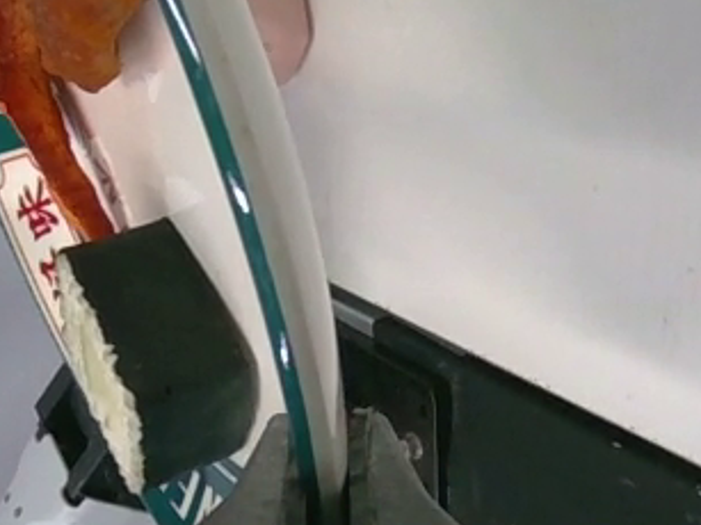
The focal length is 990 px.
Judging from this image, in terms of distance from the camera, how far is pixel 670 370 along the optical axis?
31.8 centimetres

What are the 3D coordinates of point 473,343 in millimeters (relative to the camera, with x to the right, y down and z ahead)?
(52, 34, 414)

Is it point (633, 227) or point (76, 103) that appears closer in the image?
point (76, 103)

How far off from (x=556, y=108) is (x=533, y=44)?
0.024m

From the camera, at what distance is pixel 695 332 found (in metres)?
0.306

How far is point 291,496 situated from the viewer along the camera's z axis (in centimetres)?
10.7

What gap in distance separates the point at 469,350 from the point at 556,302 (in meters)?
0.065

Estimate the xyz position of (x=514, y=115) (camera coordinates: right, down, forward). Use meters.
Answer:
(0.060, -0.053, 0.364)

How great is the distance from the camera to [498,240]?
15.16 inches

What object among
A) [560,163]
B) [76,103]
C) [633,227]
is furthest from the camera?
[560,163]

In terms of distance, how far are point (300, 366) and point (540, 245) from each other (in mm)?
267

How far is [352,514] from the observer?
0.099m

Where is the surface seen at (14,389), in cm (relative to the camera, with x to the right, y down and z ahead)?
(-26.4, 10.0, 76.9)

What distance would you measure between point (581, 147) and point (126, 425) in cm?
21.2

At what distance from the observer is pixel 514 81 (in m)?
0.361

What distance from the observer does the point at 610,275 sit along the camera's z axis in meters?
0.334

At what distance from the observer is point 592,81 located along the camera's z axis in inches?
12.81

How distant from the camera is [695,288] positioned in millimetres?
304

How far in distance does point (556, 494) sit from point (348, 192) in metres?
0.181

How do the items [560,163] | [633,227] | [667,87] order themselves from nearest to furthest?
[667,87] → [633,227] → [560,163]

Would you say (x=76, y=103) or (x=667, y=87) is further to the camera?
(x=667, y=87)
